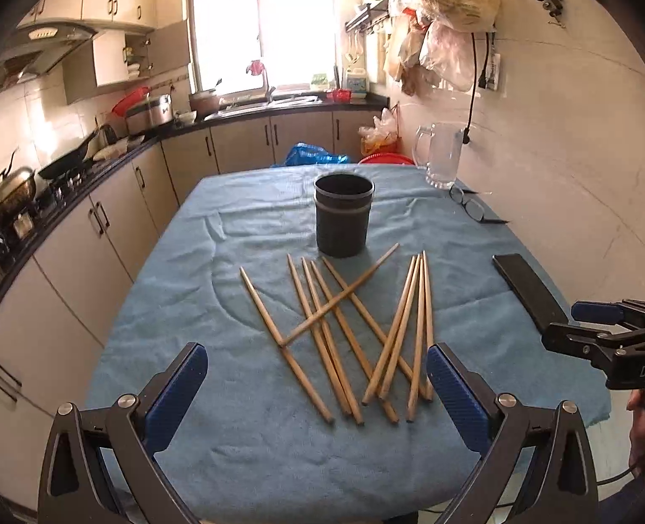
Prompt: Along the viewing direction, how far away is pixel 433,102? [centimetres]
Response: 82.7 centimetres from the camera.

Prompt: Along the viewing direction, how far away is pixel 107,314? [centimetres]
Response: 79.5 centimetres from the camera.

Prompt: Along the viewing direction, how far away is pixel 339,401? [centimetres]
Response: 21.1 centimetres from the camera.

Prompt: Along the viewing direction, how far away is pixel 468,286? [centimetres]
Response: 32.2 centimetres from the camera.

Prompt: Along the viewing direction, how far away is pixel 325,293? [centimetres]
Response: 31.3 centimetres from the camera.

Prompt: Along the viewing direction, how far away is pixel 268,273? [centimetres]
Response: 35.0 centimetres from the camera.

